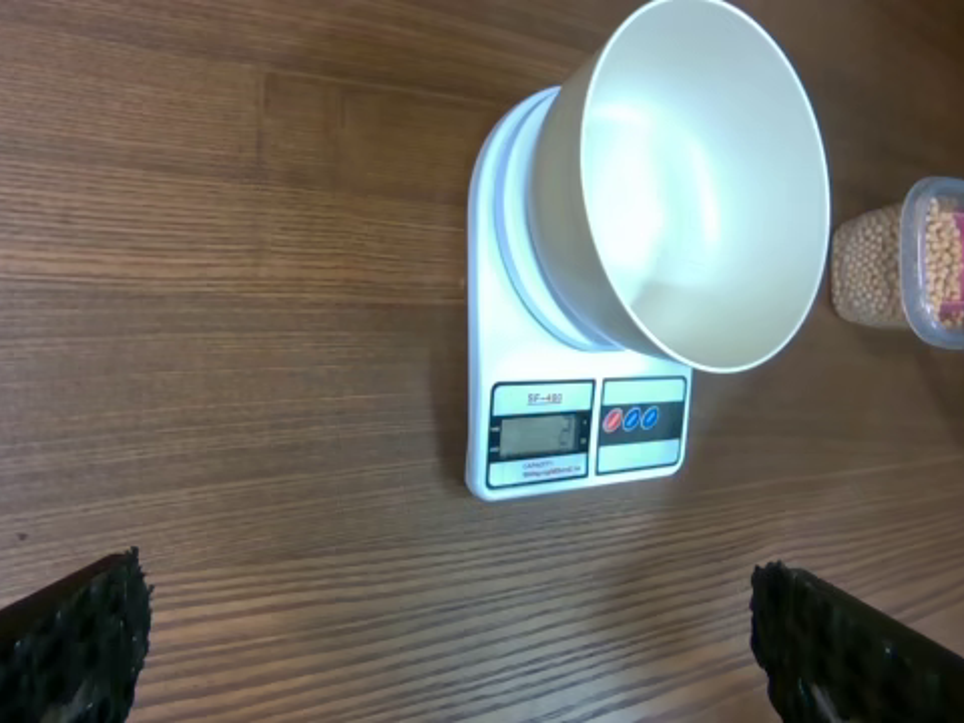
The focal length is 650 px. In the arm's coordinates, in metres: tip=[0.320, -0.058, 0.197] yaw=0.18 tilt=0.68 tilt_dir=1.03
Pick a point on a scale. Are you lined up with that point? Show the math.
Scale: at (577, 402)
Spot straight below the gripper: (230, 455)
Error right in the picture ≈ 0.175 m
Error up in the picture ≈ 0.024 m
Picture right, in the arm's axes = (cos(yaw), sin(yaw)) = (cos(0.18), sin(0.18)) = (0.984, 0.179)
Picture up, in the arm's axes = (-sin(yaw), cos(yaw)) = (-0.179, 0.984)
Move = error right · picture right + error up · picture up = 0.175 · (0.984, 0.179) + 0.024 · (-0.179, 0.984) = (0.168, 0.055) m
New position = tip + move = (0.320, -0.058) + (0.168, 0.055) = (0.488, -0.003) m
Length of the move = √(0.168² + 0.055²) = 0.177 m
Lined up (within 0.02 m)? 0.177 ≥ 0.02, so no
